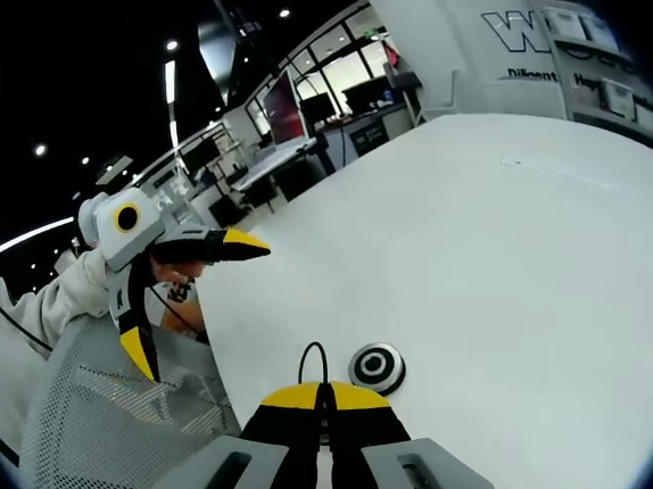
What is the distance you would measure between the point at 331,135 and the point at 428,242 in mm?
1723

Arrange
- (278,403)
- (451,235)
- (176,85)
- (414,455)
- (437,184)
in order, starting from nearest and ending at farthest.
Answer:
(414,455), (278,403), (451,235), (437,184), (176,85)

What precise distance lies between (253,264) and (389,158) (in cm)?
43.2

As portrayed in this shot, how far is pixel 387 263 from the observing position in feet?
0.909

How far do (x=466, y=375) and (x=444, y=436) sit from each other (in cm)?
4.9

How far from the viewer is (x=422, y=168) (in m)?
0.463

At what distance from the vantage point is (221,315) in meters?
0.333

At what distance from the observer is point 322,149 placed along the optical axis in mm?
746

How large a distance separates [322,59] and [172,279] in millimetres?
3770

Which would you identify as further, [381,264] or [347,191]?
[347,191]

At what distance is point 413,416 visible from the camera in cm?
13.0

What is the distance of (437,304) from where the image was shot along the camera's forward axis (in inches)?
7.93

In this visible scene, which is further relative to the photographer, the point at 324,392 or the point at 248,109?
the point at 248,109

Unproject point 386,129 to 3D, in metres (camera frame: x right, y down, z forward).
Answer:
(0.527, -1.037, 1.934)

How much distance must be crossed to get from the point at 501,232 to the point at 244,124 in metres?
4.637

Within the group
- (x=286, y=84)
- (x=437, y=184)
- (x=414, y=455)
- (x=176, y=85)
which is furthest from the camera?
(x=176, y=85)

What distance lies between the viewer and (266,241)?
474mm

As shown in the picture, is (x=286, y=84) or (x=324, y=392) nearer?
(x=324, y=392)

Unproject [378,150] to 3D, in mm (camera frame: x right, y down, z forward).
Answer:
(159, -294, 700)

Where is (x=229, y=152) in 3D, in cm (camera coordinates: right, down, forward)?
(-153.7, -148.5, 344.1)

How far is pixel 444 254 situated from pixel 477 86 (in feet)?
6.143

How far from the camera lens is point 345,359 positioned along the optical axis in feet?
0.641

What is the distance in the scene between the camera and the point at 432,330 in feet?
0.599
